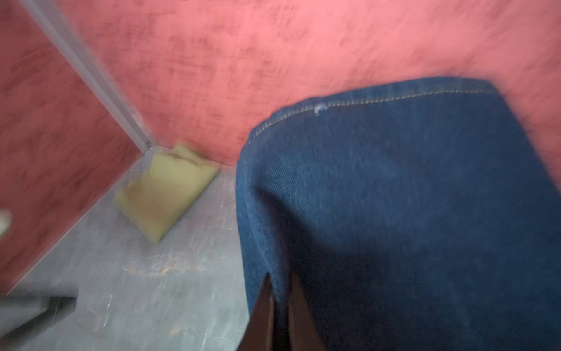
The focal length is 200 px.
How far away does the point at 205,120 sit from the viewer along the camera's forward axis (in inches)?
20.57

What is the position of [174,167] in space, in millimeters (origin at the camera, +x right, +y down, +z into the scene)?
(-289, -13, 556)

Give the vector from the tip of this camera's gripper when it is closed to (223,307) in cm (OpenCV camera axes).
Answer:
(-10.4, 19.3, 28.5)

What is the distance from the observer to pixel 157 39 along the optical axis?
386 millimetres

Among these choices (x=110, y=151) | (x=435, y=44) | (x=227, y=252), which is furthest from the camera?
(x=110, y=151)

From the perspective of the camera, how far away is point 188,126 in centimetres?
57.8

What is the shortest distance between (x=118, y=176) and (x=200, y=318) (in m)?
0.475

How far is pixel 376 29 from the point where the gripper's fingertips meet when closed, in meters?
0.291

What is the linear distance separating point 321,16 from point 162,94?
436 mm

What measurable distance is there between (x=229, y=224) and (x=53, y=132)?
0.485 meters

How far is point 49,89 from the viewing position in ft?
1.510

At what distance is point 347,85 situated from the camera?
0.309 m

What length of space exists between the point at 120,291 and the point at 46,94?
0.455 meters

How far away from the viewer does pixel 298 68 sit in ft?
1.046

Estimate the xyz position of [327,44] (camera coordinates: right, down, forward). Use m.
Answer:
(0.071, -0.168, 0.278)

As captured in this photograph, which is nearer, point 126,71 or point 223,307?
point 223,307

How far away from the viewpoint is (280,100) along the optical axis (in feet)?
1.248

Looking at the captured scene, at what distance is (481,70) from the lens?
0.775 feet

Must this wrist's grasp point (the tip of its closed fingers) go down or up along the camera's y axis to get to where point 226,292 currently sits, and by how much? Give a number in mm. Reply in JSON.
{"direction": "down", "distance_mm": 175}

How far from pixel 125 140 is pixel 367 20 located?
2.440ft

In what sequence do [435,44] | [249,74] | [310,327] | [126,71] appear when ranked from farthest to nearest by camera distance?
[126,71]
[249,74]
[435,44]
[310,327]

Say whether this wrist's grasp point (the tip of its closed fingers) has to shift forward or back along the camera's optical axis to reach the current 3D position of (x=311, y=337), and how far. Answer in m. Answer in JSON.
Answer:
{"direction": "back", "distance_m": 0.036}

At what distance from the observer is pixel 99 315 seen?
1.276ft

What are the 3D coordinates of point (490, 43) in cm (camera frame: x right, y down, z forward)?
(23.7, -13.2, 21.7)

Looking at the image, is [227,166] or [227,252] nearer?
[227,252]

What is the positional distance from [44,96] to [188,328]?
58.0 cm
